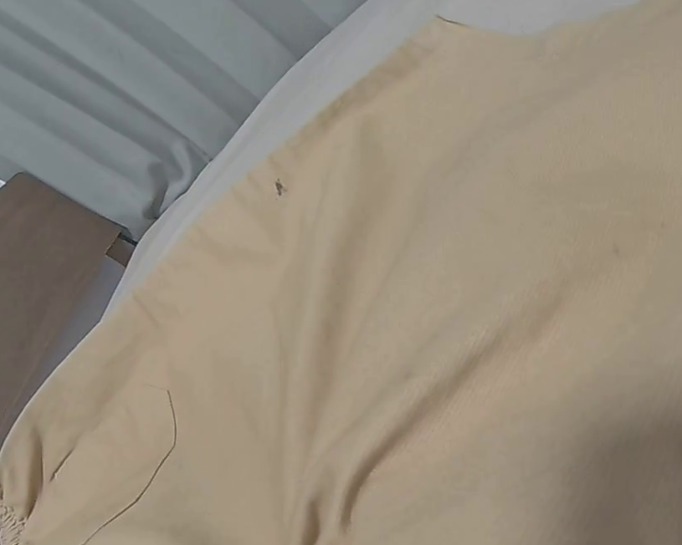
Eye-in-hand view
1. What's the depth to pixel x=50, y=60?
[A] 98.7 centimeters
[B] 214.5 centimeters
A
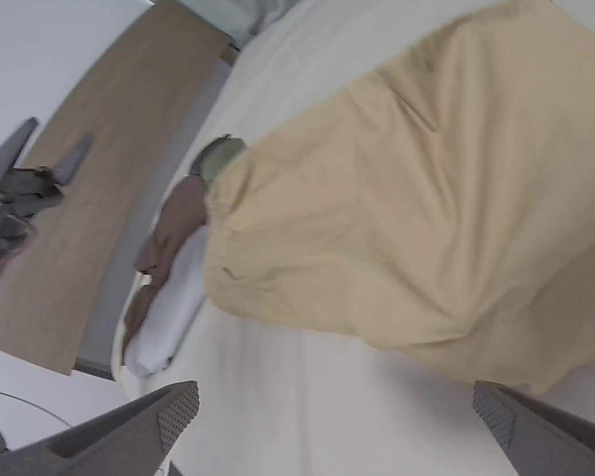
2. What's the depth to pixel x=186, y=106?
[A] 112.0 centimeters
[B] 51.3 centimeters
A
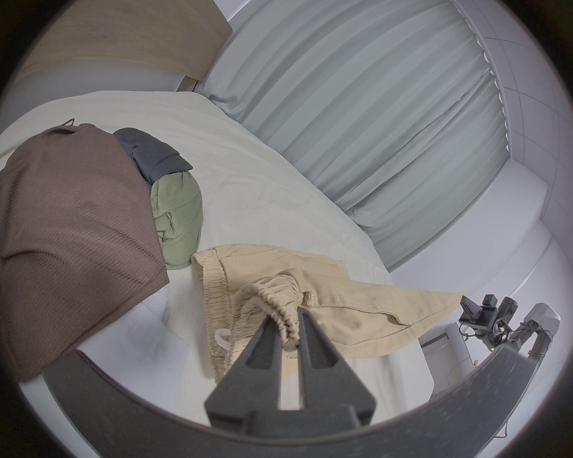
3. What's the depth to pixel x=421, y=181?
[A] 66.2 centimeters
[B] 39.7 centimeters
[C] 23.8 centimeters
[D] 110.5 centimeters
D
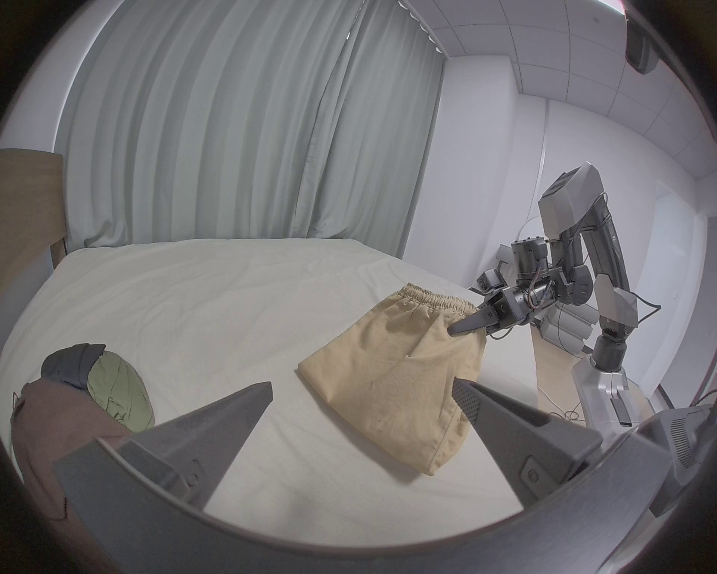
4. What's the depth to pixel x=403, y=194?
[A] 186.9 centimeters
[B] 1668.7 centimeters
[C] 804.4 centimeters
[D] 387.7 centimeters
A
